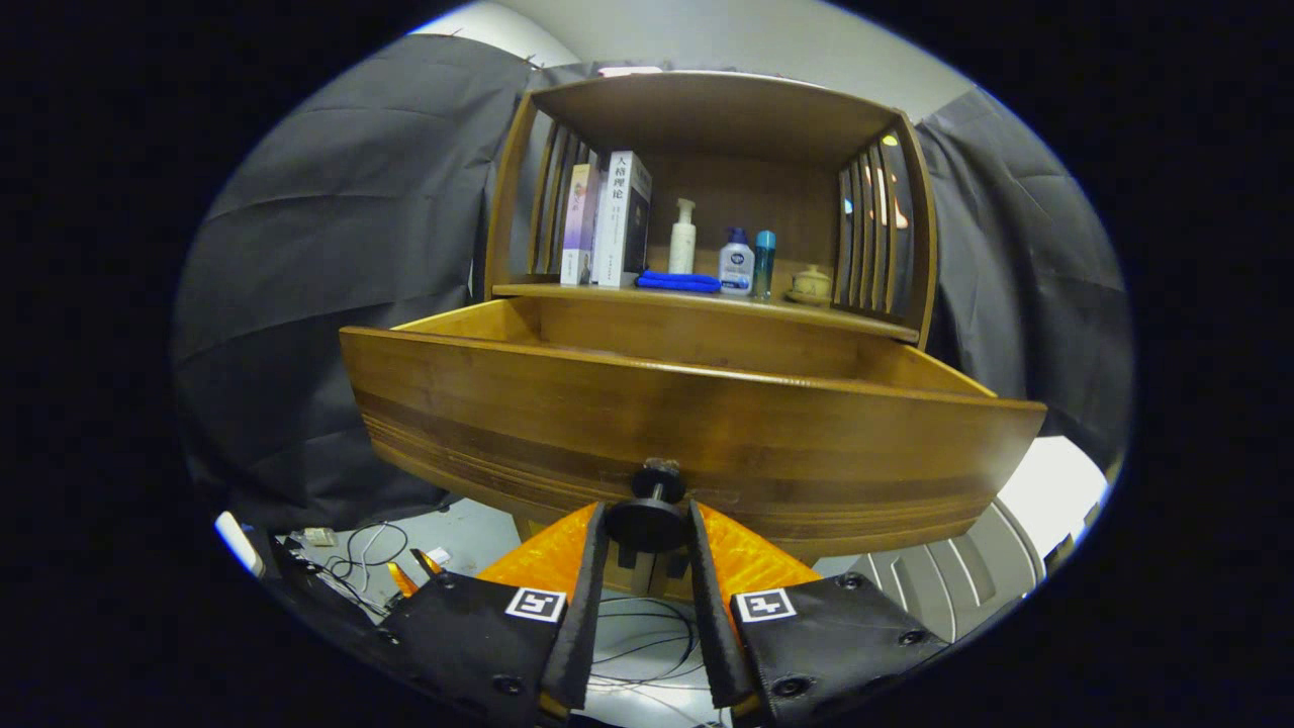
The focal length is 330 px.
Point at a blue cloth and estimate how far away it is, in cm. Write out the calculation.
Pixel: (680, 281)
Edges: (637, 278), (720, 285)
Size in pixels = √((720 − 637)² + (285 − 278)²) = 83 px
Physical size ≈ 13.5 cm
Depth = focal length × physical size / size in pixels = 330 × 13.5 / 83 = 53.7 cm
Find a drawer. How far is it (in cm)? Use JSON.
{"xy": [833, 438], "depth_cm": 14.0}
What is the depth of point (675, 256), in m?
0.561
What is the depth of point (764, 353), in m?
0.428
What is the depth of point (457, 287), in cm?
80.2
